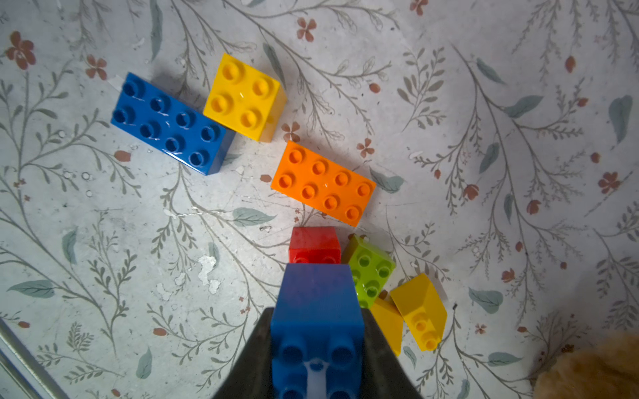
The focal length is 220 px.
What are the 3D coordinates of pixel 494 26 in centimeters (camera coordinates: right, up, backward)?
(12.1, 10.7, -15.2)

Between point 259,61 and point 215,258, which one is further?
point 215,258

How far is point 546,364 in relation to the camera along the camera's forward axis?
20.2 centimetres

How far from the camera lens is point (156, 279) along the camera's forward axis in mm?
175

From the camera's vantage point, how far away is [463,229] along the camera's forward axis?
0.579 feet

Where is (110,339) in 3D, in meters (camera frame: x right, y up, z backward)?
(-0.169, -0.110, -0.182)

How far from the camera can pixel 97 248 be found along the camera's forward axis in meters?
0.168

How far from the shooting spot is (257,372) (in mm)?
64

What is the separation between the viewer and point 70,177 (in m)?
0.159

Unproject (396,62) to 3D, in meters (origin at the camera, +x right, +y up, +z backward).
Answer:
(0.055, 0.085, -0.153)

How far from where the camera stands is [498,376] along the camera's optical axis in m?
0.203

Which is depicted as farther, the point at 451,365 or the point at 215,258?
the point at 451,365

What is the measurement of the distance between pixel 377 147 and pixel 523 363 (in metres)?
0.228

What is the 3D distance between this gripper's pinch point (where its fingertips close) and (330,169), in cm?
8.4

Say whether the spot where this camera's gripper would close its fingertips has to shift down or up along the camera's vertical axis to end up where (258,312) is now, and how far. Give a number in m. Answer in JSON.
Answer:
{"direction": "down", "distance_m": 0.039}

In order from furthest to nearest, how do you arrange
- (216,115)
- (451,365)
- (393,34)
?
(451,365) > (393,34) > (216,115)

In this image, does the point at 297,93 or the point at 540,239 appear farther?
the point at 540,239

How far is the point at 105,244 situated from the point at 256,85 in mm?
164

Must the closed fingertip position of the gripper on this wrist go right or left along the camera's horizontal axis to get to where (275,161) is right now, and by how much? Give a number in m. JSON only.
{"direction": "left", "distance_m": 0.031}

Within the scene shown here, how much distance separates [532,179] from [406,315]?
0.450 feet

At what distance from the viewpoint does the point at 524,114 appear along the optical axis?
0.533 feet

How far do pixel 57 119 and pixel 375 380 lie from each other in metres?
0.234

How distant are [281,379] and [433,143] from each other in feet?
0.529

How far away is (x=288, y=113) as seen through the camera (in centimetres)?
15.7

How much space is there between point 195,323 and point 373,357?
0.170 meters

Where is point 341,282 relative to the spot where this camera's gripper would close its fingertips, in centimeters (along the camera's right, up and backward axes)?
(1.0, 1.6, -0.1)

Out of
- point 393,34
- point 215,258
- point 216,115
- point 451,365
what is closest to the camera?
point 216,115
